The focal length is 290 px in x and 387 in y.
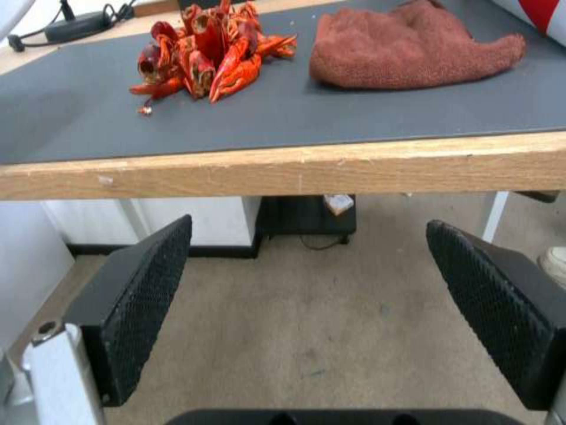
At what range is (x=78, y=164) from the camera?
0.770 ft

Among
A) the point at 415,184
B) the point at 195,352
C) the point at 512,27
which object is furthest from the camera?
the point at 195,352

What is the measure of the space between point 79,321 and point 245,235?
111.2 cm

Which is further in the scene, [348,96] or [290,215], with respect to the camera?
[290,215]

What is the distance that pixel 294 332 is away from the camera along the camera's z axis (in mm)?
986

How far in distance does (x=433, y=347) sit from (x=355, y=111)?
85.4 cm

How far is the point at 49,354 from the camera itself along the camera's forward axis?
0.067 meters

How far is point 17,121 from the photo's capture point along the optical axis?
13.18 inches

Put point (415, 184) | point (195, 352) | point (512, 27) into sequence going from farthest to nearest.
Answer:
point (195, 352) → point (512, 27) → point (415, 184)

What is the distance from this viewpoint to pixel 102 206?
1.218 metres

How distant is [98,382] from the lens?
7.7 centimetres

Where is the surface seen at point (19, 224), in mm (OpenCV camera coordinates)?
(-1059, 32, 1151)

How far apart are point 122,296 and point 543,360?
0.110 meters

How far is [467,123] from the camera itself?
18.4cm

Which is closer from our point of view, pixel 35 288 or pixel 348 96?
pixel 348 96

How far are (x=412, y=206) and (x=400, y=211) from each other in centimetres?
6.0

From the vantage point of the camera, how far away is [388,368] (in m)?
0.866

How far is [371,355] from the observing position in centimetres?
89.7

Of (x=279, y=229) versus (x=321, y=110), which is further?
(x=279, y=229)

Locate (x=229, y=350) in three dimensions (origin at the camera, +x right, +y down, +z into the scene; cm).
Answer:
(-18.5, 35.1, 98.4)

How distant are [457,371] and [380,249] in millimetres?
406

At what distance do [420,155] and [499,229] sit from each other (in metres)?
1.252

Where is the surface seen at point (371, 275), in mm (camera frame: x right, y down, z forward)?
(329, 172, 1071)
